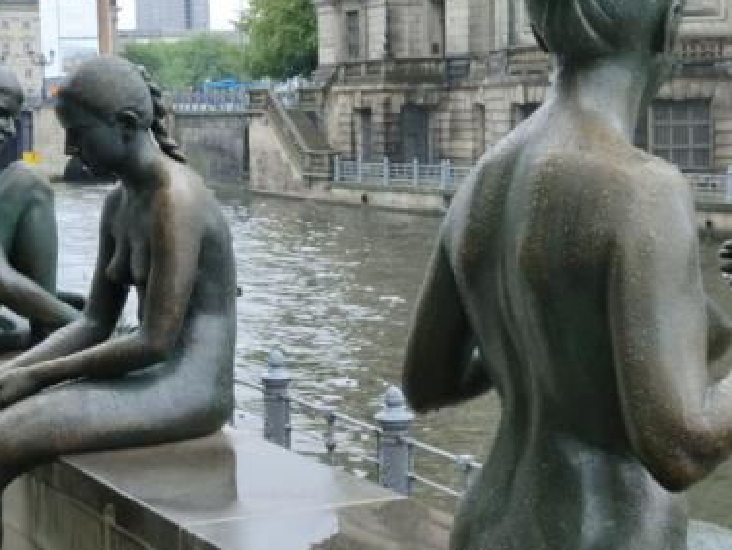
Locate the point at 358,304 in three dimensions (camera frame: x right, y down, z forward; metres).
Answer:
(-0.13, 0.47, 30.38)

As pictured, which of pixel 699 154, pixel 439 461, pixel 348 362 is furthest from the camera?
pixel 699 154

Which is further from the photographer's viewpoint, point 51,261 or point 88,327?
point 51,261

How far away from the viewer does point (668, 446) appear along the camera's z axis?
3066 millimetres

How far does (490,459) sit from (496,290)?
12.5 inches

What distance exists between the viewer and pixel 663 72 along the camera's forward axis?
342cm

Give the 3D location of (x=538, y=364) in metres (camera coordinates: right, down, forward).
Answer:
(0.30, 0.16, 3.29)

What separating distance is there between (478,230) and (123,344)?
2207mm

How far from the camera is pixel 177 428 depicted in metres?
5.66

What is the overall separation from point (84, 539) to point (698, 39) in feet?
143

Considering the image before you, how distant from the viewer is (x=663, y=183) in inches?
123

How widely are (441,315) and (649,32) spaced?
684 millimetres

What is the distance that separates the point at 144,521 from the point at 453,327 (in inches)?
66.3

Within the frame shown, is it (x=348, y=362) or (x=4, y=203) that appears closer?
(x=4, y=203)

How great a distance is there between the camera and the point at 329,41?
217 feet

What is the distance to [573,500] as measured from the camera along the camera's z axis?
10.6 ft

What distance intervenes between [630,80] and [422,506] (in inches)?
76.1

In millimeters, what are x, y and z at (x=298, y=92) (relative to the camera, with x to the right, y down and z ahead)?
(-2377, -6381, 65288)

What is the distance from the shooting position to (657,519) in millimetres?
3217

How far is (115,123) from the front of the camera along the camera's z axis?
214 inches

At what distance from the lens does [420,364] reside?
3681mm

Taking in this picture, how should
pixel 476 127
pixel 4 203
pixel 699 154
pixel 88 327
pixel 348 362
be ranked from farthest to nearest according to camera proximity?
1. pixel 476 127
2. pixel 699 154
3. pixel 348 362
4. pixel 4 203
5. pixel 88 327

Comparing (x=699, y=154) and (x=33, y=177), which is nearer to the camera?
(x=33, y=177)
